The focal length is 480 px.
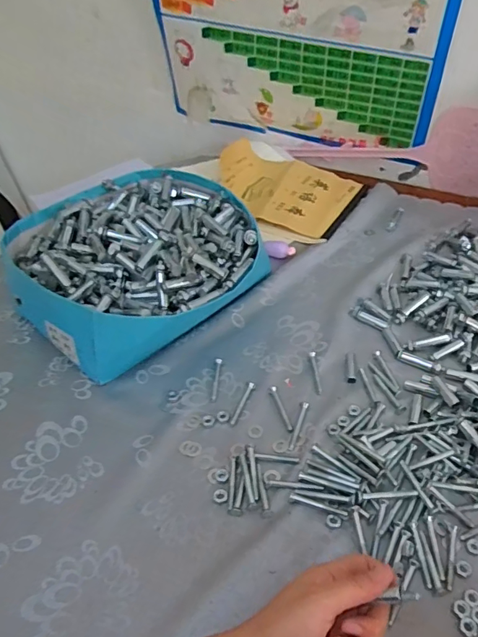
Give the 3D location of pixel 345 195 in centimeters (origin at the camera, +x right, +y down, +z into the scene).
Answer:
(17.5, -19.3, 79.3)

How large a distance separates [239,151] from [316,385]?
19.60 inches

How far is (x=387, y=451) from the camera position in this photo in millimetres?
449

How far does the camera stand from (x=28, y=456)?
48.0 cm

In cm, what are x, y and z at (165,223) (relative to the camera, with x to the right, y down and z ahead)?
(-8.8, -11.3, 62.7)

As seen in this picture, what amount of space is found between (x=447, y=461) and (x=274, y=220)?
1.446 ft

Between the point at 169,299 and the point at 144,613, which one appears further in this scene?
the point at 169,299

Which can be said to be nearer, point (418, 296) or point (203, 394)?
point (203, 394)

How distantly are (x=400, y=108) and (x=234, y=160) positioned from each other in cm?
27.7

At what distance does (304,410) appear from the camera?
496mm

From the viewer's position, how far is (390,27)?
71.7 cm

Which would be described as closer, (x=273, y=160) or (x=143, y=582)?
(x=143, y=582)

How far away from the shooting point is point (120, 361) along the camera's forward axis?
533 millimetres

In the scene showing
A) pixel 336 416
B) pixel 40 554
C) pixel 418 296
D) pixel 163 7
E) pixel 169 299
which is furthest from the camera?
pixel 163 7

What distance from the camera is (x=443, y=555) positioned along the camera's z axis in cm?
37.1

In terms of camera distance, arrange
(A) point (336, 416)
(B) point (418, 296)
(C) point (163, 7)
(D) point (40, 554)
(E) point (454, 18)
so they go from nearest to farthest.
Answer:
(D) point (40, 554) < (A) point (336, 416) < (B) point (418, 296) < (E) point (454, 18) < (C) point (163, 7)

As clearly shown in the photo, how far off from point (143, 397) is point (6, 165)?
101.3 cm

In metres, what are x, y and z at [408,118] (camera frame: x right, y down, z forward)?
(0.272, -0.313, 0.789)

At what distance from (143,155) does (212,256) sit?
21.10 inches

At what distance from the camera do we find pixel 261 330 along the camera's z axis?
23.49 inches

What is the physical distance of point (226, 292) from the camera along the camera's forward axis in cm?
55.0

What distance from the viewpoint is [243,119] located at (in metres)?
0.909

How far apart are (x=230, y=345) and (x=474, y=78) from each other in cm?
53.6
